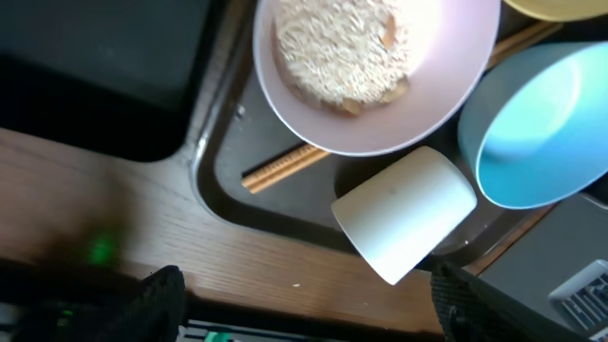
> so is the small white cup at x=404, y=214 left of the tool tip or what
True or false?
False.
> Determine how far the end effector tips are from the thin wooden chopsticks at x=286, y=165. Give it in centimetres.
14.4 centimetres.
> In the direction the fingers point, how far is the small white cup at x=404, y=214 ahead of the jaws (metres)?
0.101 metres.
